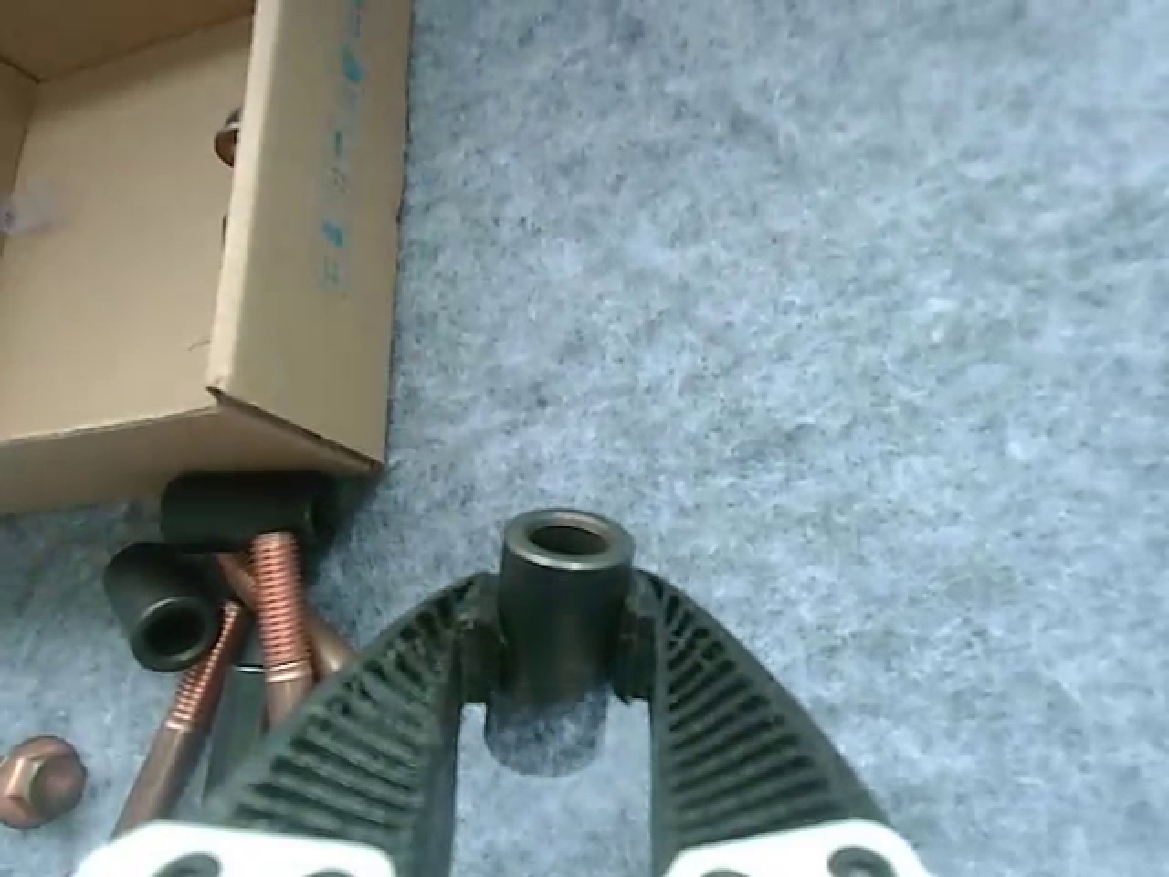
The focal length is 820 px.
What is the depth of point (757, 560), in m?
0.16
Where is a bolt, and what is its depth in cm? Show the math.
Pixel: (42, 771)
Edge pixels: (43, 737), (43, 823)
Span in the image = 823 - 737 = 86 px
Real span ≈ 1.9 cm
Distance = focal length × real span / span in the image = 820 × 1.9 / 86 = 18.1 cm
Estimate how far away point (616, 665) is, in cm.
12.0
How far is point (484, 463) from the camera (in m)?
0.18
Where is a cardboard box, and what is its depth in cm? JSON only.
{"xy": [172, 346], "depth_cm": 22.5}
